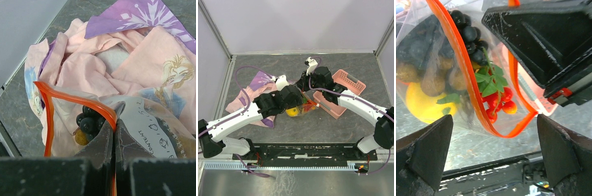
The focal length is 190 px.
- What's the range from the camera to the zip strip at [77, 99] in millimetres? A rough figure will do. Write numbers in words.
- One hundred thirty-three millimetres
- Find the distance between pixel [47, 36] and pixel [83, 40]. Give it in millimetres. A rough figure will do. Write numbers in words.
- One hundred eighty-three millimetres
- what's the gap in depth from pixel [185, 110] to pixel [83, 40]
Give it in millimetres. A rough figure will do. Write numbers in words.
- One hundred fifty-nine millimetres
